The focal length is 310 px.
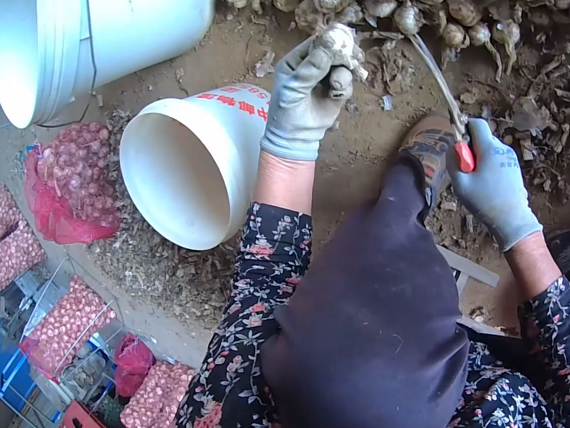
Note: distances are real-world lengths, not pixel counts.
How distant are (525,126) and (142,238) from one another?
1086mm

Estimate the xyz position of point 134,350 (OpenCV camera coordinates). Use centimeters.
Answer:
(-116.1, 98.0, 194.1)

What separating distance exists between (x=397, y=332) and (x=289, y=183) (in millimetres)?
231

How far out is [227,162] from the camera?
1.323ft

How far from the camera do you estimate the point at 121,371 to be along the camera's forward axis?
202.1 centimetres

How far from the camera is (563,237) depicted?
40.5 cm

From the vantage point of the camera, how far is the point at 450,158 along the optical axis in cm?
29.4

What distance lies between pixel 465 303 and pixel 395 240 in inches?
22.35

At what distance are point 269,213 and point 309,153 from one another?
0.262 ft

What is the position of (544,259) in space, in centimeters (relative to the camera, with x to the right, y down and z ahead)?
(26.4, 4.1, 22.8)

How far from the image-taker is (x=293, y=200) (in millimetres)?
344

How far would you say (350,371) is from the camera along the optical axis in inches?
4.82

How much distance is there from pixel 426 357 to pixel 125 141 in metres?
0.508

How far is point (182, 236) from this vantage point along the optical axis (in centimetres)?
54.1

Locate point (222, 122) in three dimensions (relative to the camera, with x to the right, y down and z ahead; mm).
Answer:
(-90, -128, 415)

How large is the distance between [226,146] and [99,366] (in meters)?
4.508

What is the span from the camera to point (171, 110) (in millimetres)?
392

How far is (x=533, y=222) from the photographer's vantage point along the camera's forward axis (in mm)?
244
